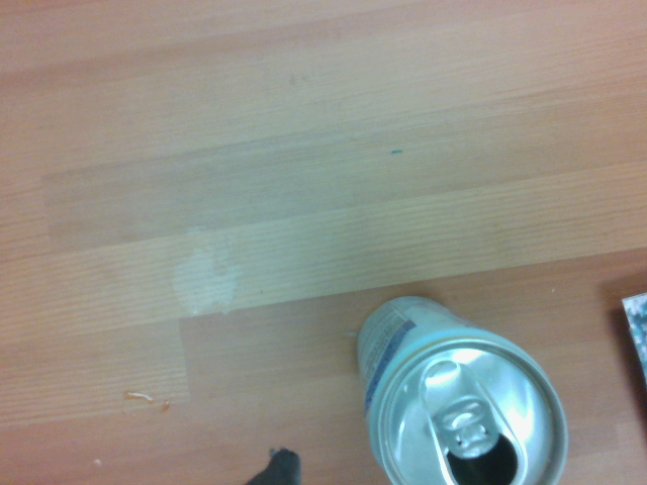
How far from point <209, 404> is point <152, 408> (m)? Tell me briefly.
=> As the crow flies, point <152, 408> to point <209, 404> is 0.029 meters.
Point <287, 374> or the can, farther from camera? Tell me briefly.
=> Given point <287, 374> and the can, the farther one from the lens is point <287, 374>.
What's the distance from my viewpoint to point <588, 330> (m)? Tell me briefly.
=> In this image, the depth of point <588, 330> is roughly 0.309 meters.
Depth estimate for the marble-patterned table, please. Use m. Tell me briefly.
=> This image doesn't seem to have a marble-patterned table in it.
